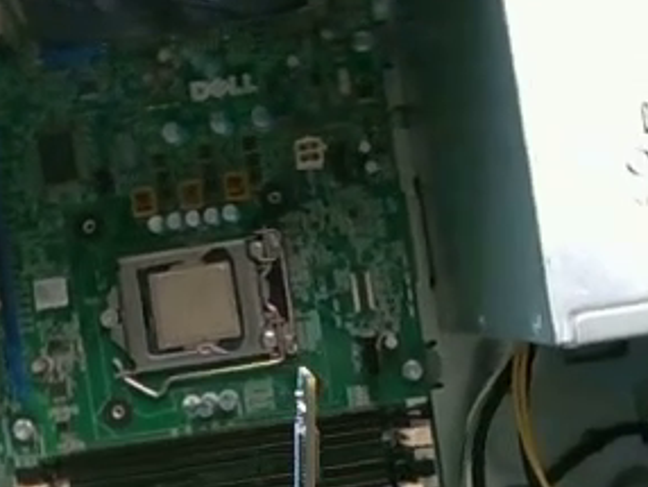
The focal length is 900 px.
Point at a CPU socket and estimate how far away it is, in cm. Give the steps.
Pixel: (209, 304)
Endpoints: (109, 320), (288, 291)
Apparent size = sqrt((288 - 109)**2 + (320 - 291)**2) = 181 px
True size ~ 7.2 cm
Distance from the camera = focal length * true size / apparent size = 900 * 7.2 / 181 = 35.8 cm
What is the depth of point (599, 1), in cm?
21.4
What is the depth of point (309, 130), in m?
0.36
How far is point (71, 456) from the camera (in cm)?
35.5
